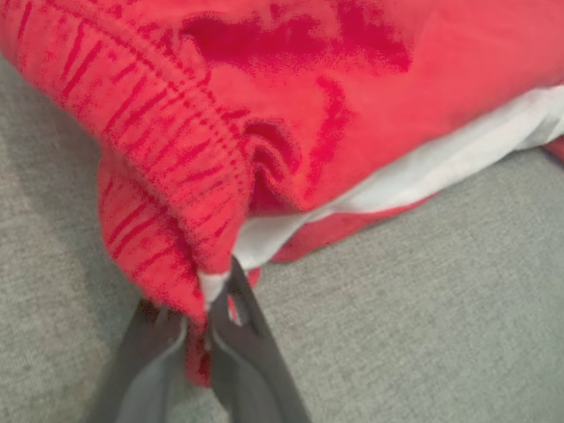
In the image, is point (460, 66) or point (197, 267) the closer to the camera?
point (197, 267)

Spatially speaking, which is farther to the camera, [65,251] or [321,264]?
[321,264]

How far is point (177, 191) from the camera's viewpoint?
8.8cm

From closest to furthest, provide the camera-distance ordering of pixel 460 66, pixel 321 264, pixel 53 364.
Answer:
pixel 53 364 < pixel 321 264 < pixel 460 66

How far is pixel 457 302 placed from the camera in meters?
0.167

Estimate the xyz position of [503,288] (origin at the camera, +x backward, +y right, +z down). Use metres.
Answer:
(-0.188, 0.079, 0.028)

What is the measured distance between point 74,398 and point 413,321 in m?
0.103

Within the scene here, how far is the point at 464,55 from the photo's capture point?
0.173m

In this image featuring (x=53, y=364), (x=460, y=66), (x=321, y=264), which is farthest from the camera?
(x=460, y=66)

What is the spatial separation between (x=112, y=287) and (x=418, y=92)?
0.361ft

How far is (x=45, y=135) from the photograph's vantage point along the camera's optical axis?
102mm

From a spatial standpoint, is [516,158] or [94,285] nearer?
[94,285]

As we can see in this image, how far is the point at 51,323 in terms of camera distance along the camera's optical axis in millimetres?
85

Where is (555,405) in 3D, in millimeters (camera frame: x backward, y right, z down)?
(-185, 97, 70)

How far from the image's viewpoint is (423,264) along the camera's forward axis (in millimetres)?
164

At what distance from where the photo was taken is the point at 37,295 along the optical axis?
0.085 meters

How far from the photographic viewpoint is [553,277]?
217mm

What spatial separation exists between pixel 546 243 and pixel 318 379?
15.0 cm

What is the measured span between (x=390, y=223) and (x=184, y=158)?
0.092 metres

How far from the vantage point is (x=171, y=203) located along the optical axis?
8.7 cm

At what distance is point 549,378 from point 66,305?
17.6 cm

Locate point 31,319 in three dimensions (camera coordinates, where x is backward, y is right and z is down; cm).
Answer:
(-8.3, -4.8, 2.1)

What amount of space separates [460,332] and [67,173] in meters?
0.129
